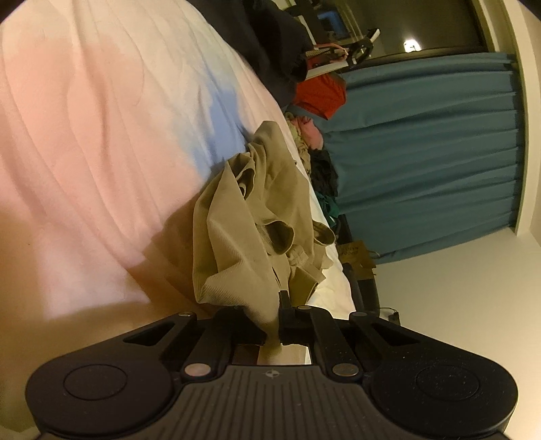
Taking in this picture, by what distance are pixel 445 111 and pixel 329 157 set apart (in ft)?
3.102

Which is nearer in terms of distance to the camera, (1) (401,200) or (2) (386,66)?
(2) (386,66)

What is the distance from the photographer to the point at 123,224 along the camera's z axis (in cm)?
12.3

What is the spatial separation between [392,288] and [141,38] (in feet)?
7.089

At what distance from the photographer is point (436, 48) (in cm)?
114.1

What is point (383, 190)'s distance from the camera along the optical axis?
5.715 ft

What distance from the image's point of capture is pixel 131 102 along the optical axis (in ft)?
0.460

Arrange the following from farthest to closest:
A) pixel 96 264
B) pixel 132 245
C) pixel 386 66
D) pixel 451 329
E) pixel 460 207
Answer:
1. pixel 460 207
2. pixel 451 329
3. pixel 386 66
4. pixel 132 245
5. pixel 96 264

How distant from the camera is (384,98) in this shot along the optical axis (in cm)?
132.5

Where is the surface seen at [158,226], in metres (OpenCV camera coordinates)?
(-0.074, -0.005, 0.150)

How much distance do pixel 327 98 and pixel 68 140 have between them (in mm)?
1283

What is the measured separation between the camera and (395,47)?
4.428ft

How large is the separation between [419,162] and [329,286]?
146.4 cm

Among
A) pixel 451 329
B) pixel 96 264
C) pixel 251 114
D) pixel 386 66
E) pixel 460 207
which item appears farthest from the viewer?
pixel 460 207

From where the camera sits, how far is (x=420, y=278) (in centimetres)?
184.0

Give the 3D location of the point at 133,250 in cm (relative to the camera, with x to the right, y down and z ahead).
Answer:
(-7.9, 0.9, 12.6)

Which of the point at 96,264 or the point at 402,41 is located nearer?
the point at 96,264

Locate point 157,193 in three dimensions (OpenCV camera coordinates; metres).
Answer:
(-0.078, -0.028, 0.156)

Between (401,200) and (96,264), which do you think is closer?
(96,264)

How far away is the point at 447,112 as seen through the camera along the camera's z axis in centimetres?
129.4

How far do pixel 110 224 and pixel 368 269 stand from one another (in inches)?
73.33

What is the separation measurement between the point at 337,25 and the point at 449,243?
2.007 metres

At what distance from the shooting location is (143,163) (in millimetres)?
147
